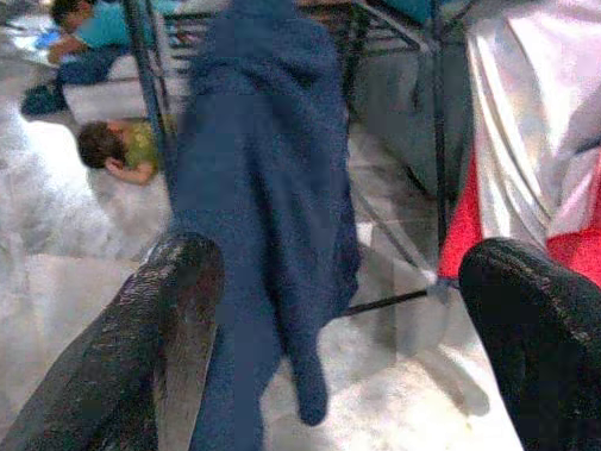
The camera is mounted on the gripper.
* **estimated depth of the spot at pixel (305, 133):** 13.2 inches
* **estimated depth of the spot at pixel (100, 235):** 49.5 inches
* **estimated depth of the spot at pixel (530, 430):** 2.9 inches
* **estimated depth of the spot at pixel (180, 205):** 10.2 inches
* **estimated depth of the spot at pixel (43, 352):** 38.1 inches
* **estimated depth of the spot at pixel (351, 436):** 32.6 inches
